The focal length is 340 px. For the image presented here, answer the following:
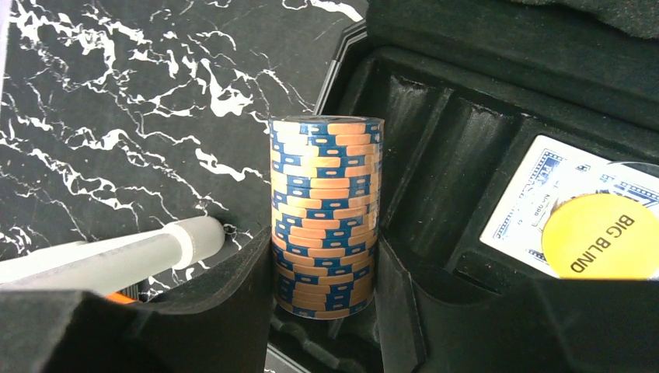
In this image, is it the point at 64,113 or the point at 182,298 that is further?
the point at 64,113

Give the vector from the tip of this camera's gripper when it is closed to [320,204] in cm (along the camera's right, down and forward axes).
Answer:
(-0.1, -1.4, -4.4)

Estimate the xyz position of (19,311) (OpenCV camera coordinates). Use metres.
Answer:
(-0.030, 0.012, 0.033)

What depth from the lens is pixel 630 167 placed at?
0.159m

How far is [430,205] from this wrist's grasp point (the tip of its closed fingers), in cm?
9.2

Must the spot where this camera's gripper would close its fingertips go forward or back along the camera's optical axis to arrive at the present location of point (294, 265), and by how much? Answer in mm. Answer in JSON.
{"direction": "back", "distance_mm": 36}

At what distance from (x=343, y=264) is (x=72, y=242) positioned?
349 millimetres

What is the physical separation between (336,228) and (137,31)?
29.4 centimetres

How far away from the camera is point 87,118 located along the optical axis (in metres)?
0.329

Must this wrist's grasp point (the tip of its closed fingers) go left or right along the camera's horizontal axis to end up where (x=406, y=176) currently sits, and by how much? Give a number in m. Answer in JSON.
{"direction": "right", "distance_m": 0.049}

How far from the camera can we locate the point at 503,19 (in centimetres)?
14.1

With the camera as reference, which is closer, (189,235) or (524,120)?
(524,120)

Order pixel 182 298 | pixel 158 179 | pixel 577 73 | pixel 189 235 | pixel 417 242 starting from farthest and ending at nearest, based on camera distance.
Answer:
pixel 158 179 > pixel 189 235 > pixel 417 242 > pixel 577 73 > pixel 182 298

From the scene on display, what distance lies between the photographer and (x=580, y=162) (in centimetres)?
16.7

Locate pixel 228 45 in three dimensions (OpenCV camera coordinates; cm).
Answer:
(-7.9, -11.3, 26.1)

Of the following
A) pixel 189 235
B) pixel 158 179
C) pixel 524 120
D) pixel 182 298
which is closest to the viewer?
pixel 182 298

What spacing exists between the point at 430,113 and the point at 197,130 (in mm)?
191

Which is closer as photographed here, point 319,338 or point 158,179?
point 319,338

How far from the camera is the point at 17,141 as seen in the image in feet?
1.228

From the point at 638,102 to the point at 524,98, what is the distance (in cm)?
4.1

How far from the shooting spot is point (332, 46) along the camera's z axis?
23.2 cm

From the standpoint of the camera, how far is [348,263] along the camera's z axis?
11.2cm

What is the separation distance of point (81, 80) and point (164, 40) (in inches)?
4.40

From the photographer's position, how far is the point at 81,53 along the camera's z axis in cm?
32.1

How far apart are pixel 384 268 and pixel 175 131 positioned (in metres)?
0.247

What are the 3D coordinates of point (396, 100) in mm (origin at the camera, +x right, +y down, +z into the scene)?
(42, -56, 211)

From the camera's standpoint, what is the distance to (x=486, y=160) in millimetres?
195
